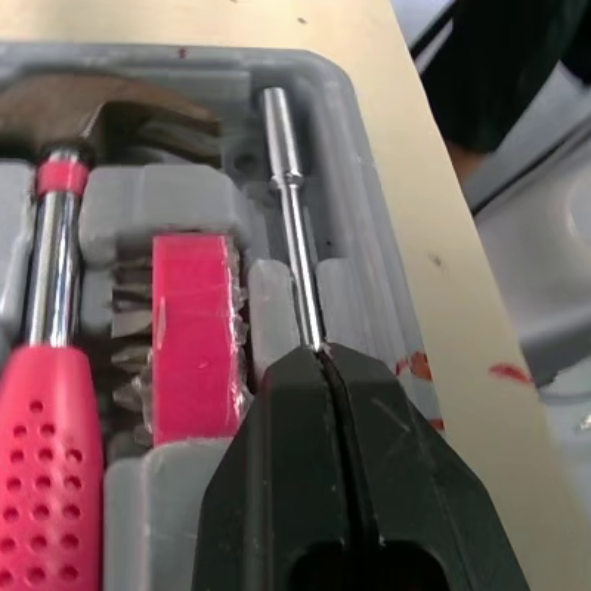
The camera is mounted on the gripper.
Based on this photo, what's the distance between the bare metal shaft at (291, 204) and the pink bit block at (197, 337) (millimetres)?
Somewhere around 39mm.
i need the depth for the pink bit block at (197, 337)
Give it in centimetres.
Maybe 10.7cm.
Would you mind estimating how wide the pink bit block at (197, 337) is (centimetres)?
It's about 1.6cm across.
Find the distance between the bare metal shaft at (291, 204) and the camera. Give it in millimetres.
Depth: 128mm.
